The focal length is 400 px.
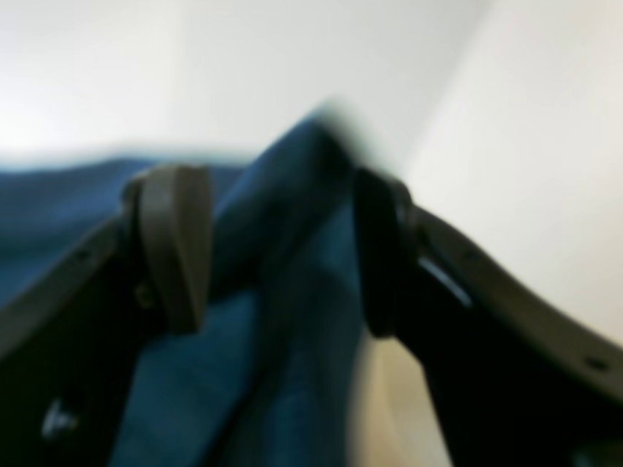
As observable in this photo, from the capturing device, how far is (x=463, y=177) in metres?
0.161

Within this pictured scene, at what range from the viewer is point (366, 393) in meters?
0.132

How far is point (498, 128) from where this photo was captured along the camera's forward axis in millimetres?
166

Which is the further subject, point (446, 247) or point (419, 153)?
point (419, 153)

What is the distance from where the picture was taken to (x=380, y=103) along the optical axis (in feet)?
0.536

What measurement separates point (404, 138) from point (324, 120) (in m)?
0.032

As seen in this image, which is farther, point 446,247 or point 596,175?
point 596,175

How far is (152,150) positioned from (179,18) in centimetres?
5.9

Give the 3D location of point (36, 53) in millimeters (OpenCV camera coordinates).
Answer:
(-112, -74, 154)

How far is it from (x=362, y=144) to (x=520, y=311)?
106 millimetres

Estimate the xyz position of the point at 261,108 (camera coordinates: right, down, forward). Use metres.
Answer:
(-0.020, -0.050, 0.158)

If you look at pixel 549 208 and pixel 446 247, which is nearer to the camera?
pixel 446 247

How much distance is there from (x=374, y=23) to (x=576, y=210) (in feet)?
0.360

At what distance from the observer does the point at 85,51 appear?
156 millimetres

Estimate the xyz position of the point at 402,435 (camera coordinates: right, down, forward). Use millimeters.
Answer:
(30, 67, 138)

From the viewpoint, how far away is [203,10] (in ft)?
0.533

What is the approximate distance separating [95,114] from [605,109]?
8.12 inches

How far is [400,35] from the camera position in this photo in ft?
0.555

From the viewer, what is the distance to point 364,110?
16.2 centimetres

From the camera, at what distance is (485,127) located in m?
0.166
